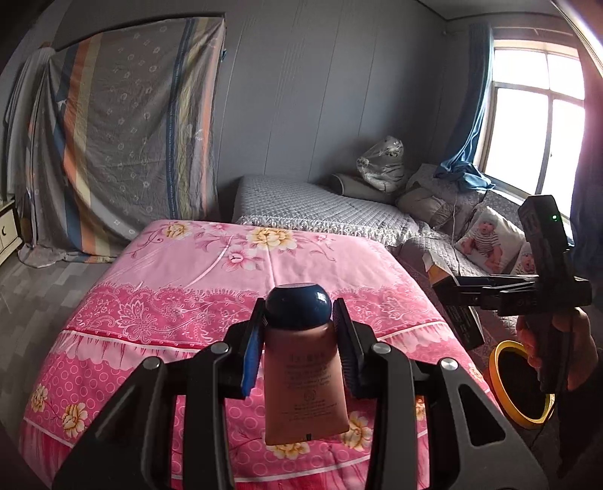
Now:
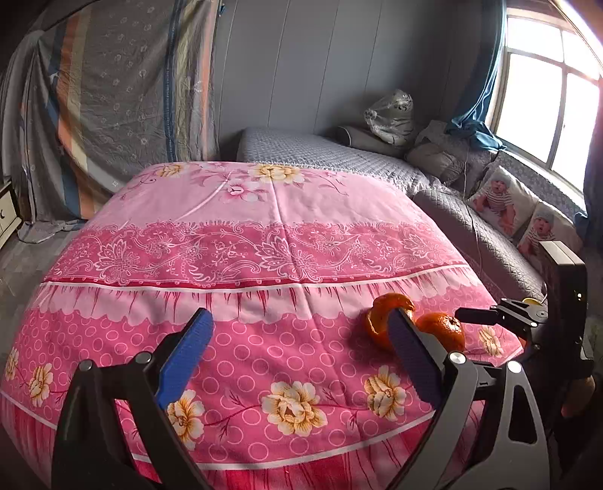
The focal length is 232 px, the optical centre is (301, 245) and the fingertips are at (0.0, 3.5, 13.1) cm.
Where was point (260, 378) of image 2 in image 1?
[261, 419]
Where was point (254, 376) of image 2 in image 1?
[257, 418]
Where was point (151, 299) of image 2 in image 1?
[172, 357]
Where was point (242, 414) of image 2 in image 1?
[248, 444]
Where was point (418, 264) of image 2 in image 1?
[392, 326]
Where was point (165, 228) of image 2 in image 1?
[177, 294]
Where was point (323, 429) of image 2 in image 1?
[307, 455]
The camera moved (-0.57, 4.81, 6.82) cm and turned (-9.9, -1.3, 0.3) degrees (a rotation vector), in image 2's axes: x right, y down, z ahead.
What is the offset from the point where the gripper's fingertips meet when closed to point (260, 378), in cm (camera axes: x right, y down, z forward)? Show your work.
Same point in image 1: (261, 419)
Lens distortion: too large to triangulate
Depth ≈ 16.6 cm
Right of the camera ≈ -3.4 cm
Down from the camera ≈ 10.9 cm
From the fingertips = (right, down, depth) - fingertips = (-3.4, 10.9, 16.6) - (0.0, 3.5, 13.1) = (-3.4, 7.4, 3.5) cm
Between the fingers? no
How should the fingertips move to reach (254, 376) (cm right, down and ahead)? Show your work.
Same point in image 1: (257, 418)
Lens distortion: too large to triangulate
Depth ≈ 16.6 cm
Right of the camera ≈ -3.8 cm
Down from the camera ≈ 10.8 cm
From the fingertips = (right, down, depth) - fingertips = (-3.8, 10.8, 16.6) - (0.0, 3.5, 13.1) = (-3.8, 7.3, 3.5) cm
Between the fingers? no
